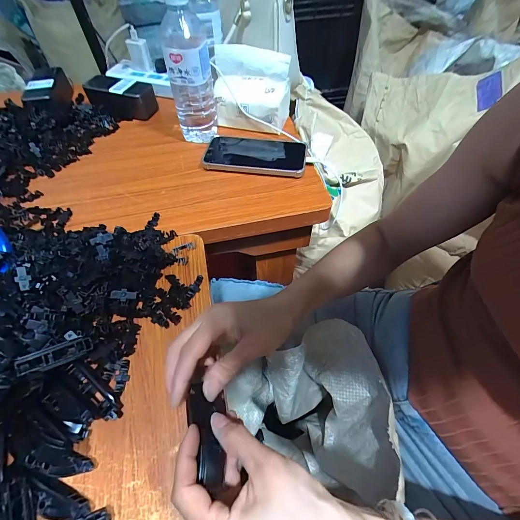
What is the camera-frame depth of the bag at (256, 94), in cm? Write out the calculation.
Edge pixels: (252, 46), (252, 131)
True size across the line of sight ≈ 14.7 cm
Apparent size = 131 - 46 = 85 px
Focal length ≈ 290 px
Distance = focal length * true size / apparent size = 290 * 14.7 / 85 = 50.2 cm
